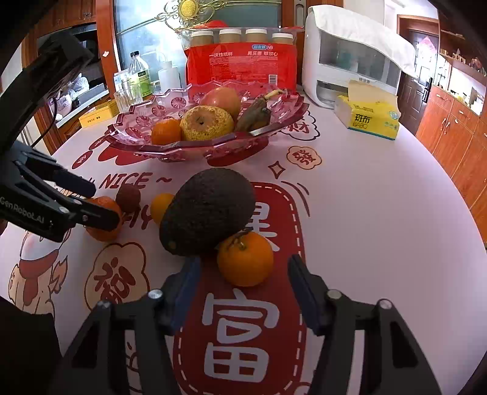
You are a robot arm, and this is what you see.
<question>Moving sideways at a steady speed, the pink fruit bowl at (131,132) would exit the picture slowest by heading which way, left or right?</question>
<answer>Right.</answer>
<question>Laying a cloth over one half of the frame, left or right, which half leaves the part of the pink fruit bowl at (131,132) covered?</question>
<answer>Left.</answer>
